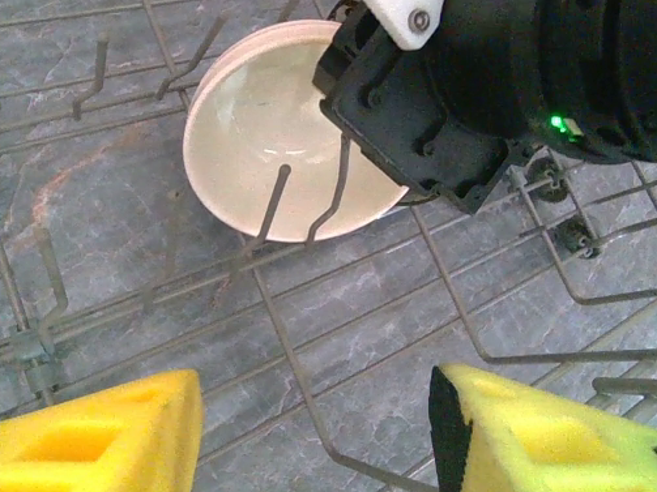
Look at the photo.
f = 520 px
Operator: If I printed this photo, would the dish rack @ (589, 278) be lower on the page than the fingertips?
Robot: No.
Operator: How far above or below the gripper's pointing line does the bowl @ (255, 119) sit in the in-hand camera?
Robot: Looks like 0.3 cm up.
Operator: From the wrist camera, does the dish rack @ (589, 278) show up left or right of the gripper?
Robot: It's right for the dish rack.
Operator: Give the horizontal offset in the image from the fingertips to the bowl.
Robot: 2.8 cm to the left, more or less.
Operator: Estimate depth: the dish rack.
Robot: Somewhere near 39.5 cm.
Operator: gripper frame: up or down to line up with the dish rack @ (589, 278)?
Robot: Move down.
